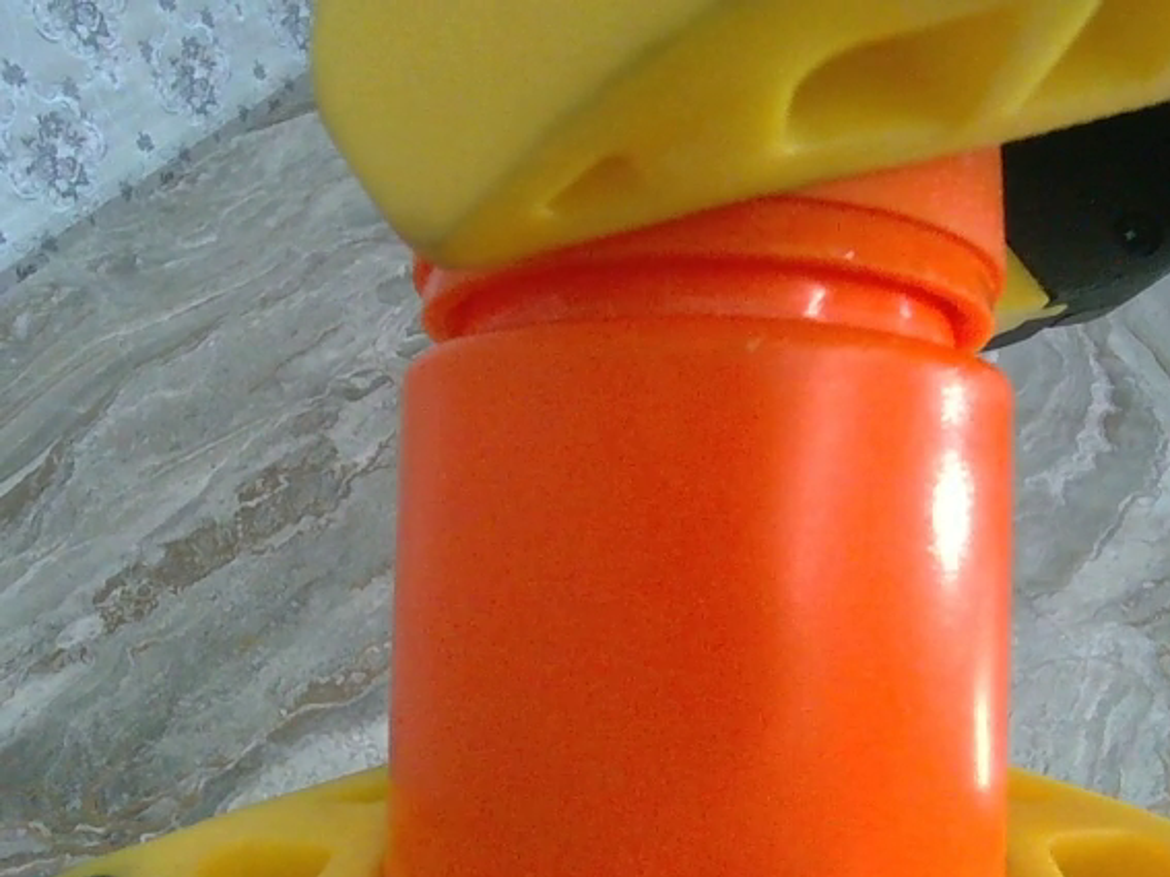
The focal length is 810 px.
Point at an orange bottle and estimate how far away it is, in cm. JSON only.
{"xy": [704, 618], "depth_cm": 5.2}
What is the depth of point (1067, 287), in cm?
10.2
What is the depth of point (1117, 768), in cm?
32.0
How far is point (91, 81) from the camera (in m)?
0.47
